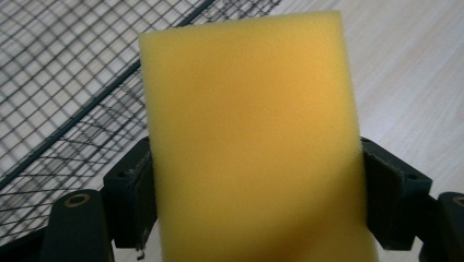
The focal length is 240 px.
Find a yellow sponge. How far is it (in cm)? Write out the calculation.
Position in the image: (252, 135)
Edge pixels: (153, 157), (358, 135)
Size in pixels = sqrt((358 - 153)^2 + (157 - 135)^2) = 206 px
True size: about 6.8 cm
Depth = focal length * true size / size in pixels = 240 * 6.8 / 206 = 7.9 cm
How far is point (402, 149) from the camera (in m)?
0.19
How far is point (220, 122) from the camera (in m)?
0.07
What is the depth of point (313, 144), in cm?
7.4
